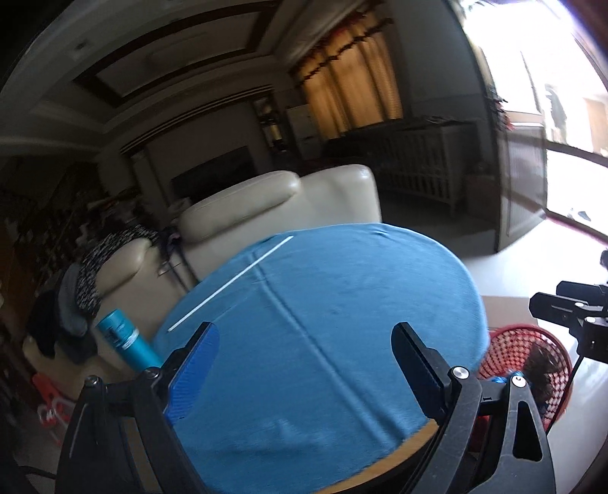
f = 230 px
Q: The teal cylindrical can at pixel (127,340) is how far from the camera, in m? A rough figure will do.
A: Somewhere near 0.29 m.
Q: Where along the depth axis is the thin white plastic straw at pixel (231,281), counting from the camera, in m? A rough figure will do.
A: Somewhere near 0.74 m.
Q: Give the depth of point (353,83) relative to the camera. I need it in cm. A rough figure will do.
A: About 259 cm from the camera.
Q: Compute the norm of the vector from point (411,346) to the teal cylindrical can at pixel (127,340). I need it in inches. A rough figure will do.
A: That's roughly 16 in.
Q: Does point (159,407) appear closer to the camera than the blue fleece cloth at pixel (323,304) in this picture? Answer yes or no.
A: Yes.
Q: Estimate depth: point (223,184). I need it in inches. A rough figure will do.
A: Somewhere near 165 in.
